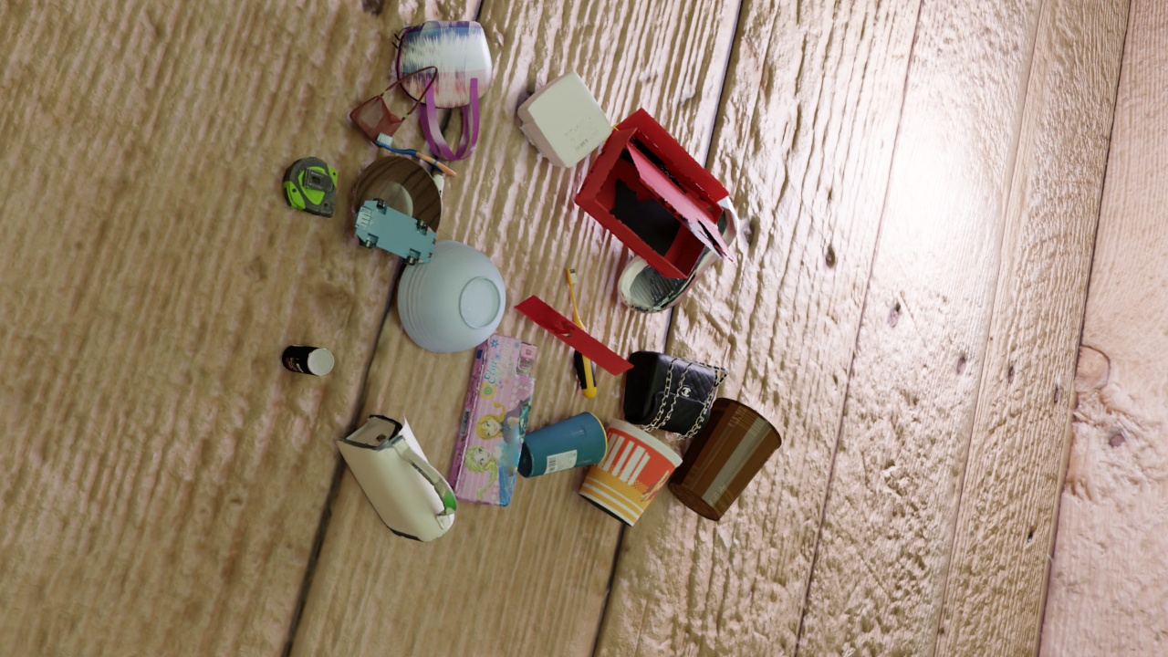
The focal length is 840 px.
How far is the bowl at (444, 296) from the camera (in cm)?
107.2
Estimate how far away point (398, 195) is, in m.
1.026
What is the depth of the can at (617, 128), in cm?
128.4
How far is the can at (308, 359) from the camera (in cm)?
95.2
